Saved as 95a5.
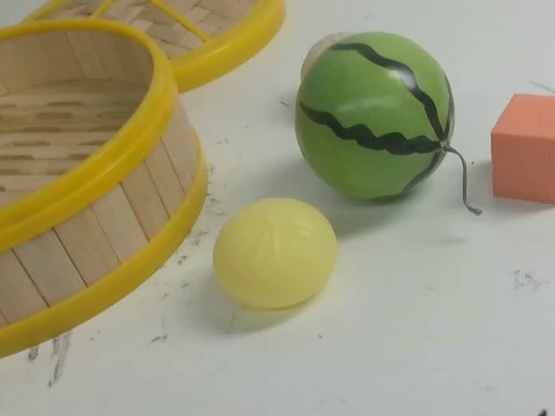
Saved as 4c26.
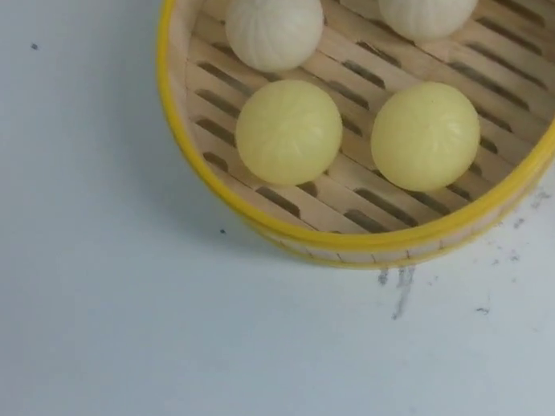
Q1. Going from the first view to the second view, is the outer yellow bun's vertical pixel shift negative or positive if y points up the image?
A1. positive

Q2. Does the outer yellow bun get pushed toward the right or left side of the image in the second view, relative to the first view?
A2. right

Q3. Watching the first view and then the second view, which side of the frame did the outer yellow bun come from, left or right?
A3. left

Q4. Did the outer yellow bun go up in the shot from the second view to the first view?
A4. no

